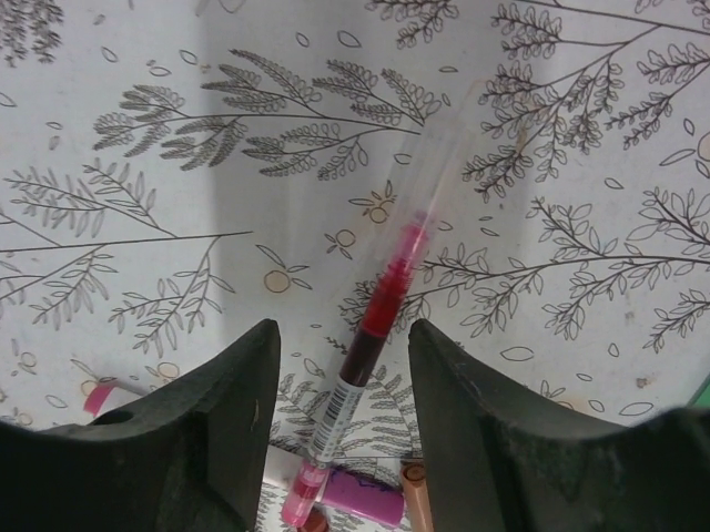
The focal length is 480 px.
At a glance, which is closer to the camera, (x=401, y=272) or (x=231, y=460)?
(x=231, y=460)

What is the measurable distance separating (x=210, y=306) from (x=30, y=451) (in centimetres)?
12.9

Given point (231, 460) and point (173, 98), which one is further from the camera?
point (173, 98)

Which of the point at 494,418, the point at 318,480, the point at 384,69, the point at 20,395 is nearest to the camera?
the point at 494,418

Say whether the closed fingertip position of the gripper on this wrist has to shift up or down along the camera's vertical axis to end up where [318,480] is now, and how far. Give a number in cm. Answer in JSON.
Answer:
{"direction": "down", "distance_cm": 5.2}

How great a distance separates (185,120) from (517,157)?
101 mm

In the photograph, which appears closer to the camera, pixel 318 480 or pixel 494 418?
pixel 494 418

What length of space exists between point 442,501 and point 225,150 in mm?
114

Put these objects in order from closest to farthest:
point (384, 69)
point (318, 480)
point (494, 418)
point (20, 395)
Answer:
point (494, 418)
point (384, 69)
point (318, 480)
point (20, 395)

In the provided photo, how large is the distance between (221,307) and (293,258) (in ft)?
0.105

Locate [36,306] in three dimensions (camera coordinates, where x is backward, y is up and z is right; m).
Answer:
(-0.171, -0.015, -0.116)

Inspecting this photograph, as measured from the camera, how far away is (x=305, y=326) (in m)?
0.164

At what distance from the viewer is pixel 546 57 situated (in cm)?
13.3

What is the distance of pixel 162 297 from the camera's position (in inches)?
6.52

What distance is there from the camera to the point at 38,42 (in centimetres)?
14.4

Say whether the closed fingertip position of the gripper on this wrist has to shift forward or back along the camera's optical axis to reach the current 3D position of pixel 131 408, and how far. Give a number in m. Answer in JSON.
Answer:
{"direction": "back", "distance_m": 0.068}

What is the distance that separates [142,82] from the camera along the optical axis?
5.68 inches

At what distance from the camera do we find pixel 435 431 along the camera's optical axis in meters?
0.105

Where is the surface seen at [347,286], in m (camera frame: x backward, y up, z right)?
(-0.158, -0.007, -0.002)

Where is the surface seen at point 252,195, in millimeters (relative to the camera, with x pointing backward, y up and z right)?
(-152, 22, -33)

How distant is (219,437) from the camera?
0.080 meters

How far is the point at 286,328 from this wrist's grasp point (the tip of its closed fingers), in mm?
25

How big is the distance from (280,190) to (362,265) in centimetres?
3.5

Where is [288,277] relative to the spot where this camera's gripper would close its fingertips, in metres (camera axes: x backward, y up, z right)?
(-0.010, 0.016, -0.018)

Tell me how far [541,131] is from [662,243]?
51mm

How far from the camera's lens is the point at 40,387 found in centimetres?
18.2

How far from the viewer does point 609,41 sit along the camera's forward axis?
0.427ft
